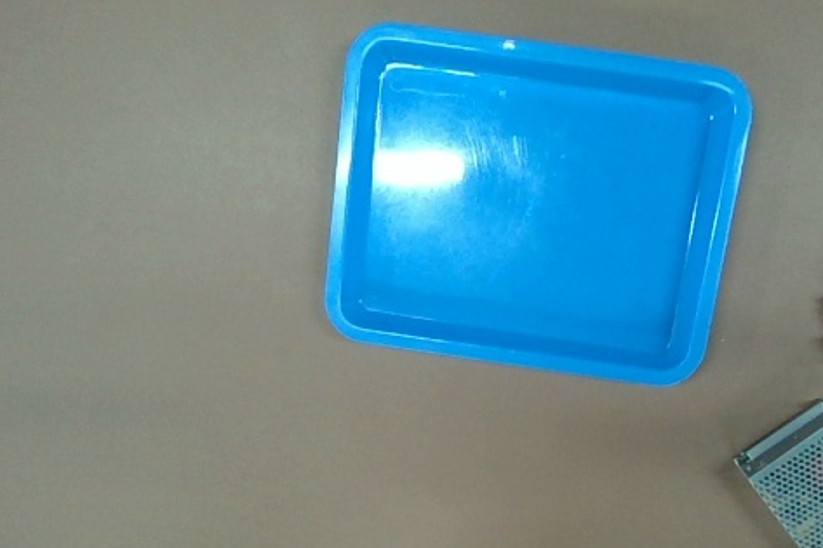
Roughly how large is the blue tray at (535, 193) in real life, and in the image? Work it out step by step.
Physical size ≈ 33.1 cm
Opposite edges: (336, 178), (727, 231)
Size in the image = √((727 - 336)² + (231 - 178)²) = 395 px
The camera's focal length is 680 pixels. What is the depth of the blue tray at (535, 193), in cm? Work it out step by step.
Distance = focal length × physical size / size in the image = 680 × 33.1 / 395 = 57.0 cm
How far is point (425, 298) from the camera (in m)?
0.613
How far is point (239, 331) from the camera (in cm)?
62.8
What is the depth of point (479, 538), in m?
0.660
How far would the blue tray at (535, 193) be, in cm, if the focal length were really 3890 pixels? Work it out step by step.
Distance = focal length × physical size / size in the image = 3890 × 33.1 / 395 = 326.0 cm
